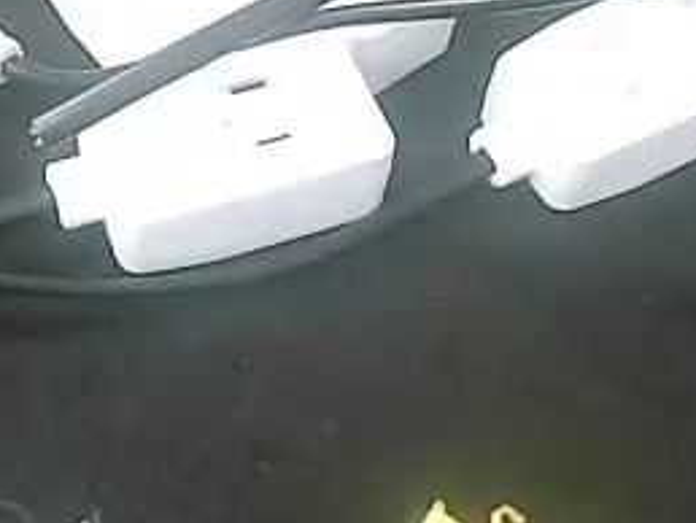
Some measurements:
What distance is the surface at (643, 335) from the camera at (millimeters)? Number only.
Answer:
215
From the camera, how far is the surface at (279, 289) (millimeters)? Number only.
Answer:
209
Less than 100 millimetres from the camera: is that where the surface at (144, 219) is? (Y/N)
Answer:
N
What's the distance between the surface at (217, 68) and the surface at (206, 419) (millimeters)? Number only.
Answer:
59
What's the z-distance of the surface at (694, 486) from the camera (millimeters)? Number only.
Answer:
199
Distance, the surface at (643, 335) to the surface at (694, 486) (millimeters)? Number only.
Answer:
28
